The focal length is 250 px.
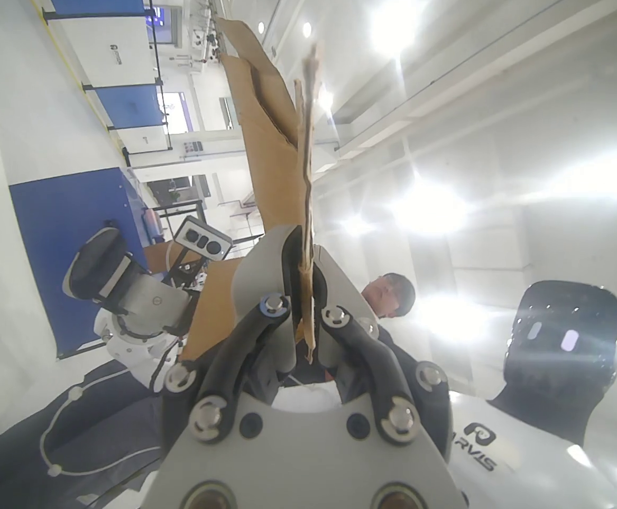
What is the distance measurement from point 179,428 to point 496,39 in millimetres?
5174

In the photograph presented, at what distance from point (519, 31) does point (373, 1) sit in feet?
7.51

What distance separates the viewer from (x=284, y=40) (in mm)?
4819

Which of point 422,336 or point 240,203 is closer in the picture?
point 422,336

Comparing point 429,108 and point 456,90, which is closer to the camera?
point 456,90

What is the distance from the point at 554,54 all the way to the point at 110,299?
4.96 metres

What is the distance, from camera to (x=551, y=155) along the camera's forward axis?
3.15 meters

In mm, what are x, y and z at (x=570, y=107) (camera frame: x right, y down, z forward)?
(3299, -1850, 2852)

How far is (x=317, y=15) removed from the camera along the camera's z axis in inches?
175.29

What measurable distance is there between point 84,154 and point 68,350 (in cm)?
372.5

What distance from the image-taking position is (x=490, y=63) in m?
3.32

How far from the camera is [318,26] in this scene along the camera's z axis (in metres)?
4.61

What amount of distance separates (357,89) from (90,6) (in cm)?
448.6

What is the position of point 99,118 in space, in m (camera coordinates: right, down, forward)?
(-3.508, -2.285, 3.987)

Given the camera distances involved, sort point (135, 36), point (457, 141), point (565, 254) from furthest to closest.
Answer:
point (457, 141) > point (565, 254) > point (135, 36)

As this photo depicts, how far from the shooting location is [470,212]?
14.196 feet

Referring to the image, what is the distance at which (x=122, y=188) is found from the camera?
0.63 m

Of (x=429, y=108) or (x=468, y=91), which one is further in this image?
(x=429, y=108)

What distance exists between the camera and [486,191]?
4012 millimetres

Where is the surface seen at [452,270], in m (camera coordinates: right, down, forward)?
(2.903, 0.320, 5.040)

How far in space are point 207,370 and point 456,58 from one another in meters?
5.42

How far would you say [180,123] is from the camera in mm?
6250

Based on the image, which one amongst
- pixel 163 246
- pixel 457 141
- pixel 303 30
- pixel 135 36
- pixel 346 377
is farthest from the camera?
pixel 303 30
